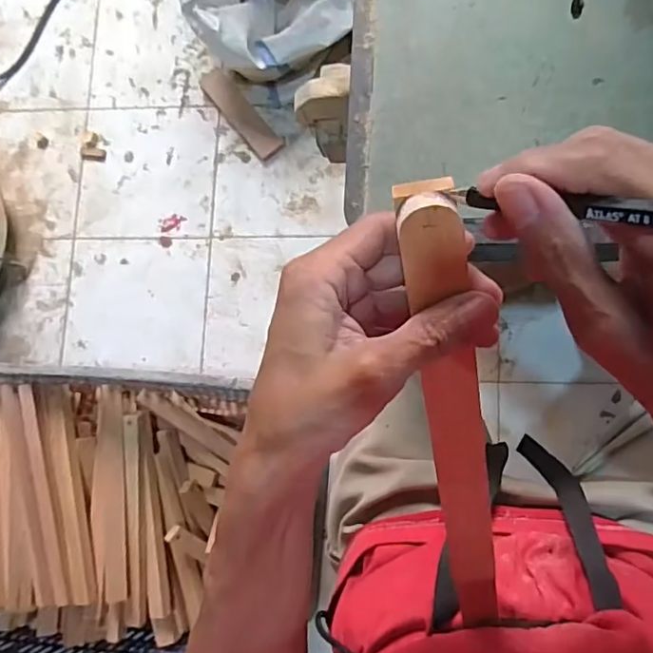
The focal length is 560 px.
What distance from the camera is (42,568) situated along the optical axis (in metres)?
0.839

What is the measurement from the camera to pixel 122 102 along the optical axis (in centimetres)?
135.8

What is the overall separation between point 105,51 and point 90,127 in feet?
0.605

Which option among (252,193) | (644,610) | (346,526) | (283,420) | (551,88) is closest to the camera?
(283,420)

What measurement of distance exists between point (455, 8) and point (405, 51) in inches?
2.23

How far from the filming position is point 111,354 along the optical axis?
1.266 m

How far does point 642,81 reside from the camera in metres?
0.420

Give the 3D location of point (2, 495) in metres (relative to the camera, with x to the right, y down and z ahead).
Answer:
(-0.435, 0.238, 0.849)

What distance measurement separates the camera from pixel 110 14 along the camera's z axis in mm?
1417

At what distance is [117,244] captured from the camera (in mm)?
1299

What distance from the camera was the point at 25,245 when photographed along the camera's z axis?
1.338m

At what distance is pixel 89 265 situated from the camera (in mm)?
1297

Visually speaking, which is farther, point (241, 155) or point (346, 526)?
point (241, 155)

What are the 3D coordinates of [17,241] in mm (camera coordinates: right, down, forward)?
(-651, -179, 1352)

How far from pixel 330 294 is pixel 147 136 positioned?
48.38 inches

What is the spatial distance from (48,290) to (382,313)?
121.4 cm

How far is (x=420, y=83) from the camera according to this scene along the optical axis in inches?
18.45

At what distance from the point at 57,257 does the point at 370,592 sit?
3.641 feet

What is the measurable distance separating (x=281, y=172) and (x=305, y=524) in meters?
1.066

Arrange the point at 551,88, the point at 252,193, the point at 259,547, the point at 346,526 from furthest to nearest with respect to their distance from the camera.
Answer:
the point at 252,193 → the point at 346,526 → the point at 551,88 → the point at 259,547

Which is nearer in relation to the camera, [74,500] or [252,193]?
[74,500]

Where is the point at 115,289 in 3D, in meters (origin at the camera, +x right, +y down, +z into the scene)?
(-0.426, -0.074, 1.273)

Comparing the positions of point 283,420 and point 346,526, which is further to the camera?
point 346,526
